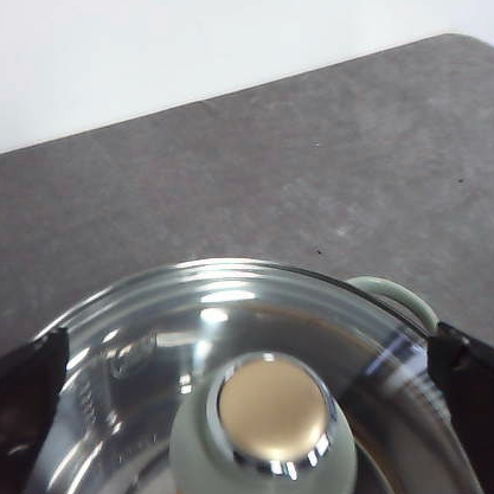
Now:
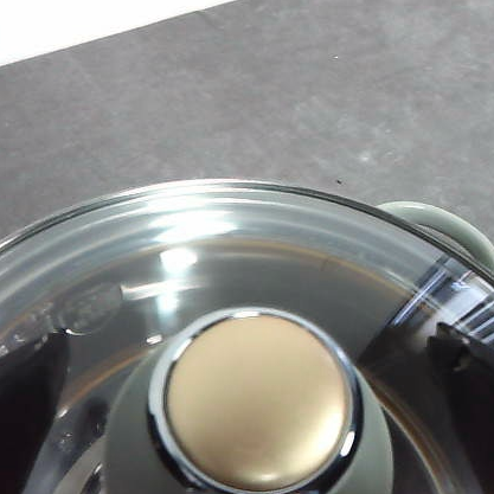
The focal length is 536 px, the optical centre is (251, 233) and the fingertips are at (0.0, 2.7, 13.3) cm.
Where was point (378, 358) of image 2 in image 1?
[354, 402]
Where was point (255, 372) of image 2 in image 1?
[271, 392]
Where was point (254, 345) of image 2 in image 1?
[271, 375]
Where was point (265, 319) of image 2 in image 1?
[277, 360]
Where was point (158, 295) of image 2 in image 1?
[185, 344]
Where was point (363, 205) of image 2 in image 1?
[337, 281]
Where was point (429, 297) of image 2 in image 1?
[392, 356]
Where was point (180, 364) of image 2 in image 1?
[226, 387]
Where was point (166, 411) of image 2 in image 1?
[219, 416]
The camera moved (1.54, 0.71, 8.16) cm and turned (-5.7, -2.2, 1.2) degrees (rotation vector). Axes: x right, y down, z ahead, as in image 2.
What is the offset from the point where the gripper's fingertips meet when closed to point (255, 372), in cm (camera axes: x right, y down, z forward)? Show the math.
In image 1: (271, 392)
Lens distortion: small
With the camera's turn undone = (271, 392) rotated by (5.7, 2.2, -1.2) degrees = (294, 335)
Disparity in x = 294 - 255 = 39 px
Pixels from centre = 294 - 251 = 43 px
Depth = (focal length * move right - pixels from centre * move ahead) / disparity = (536 * 1.54 - 43 * 8.16) / 39 = (825.44 - 350.88) / 39 = 474.56 / 39 = 12.2 cm
Right of the camera = (x - centre x) * depth / focal length = (255 - 251) * 12.2 / 536 = 0.1 cm
Down from the camera = (y - centre y) * depth / focal length = (372 - 233) * 12.2 / 536 = 3.2 cm
Offset = (right, down, depth) - fingertips = (0.1, 3.2, 12.2) - (0.0, 2.7, 13.3) = (0.1, 0.5, -1.1) cm
Between the fingers? yes
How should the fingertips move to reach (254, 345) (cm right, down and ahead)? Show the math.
In image 1: (271, 375)
Lens distortion: small
With the camera's turn undone = (271, 375) rotated by (5.7, 2.2, -1.2) degrees = (293, 319)
Disparity in x = 293 - 254 = 39 px
Pixels from centre = 293 - 251 = 42 px
Depth = (focal length * move right - pixels from centre * move ahead) / disparity = (536 * 1.54 - 42 * 8.16) / 39 = (825.44 - 342.72) / 39 = 482.72 / 39 = 12.4 cm
Right of the camera = (x - centre x) * depth / focal length = (254 - 251) * 12.4 / 536 = 0.1 cm
Down from the camera = (y - centre y) * depth / focal length = (345 - 233) * 12.4 / 536 = 2.6 cm
Offset = (right, down, depth) - fingertips = (0.1, 2.6, 12.4) - (0.0, 2.7, 13.3) = (0.1, -0.1, -0.9) cm
Between the fingers? yes
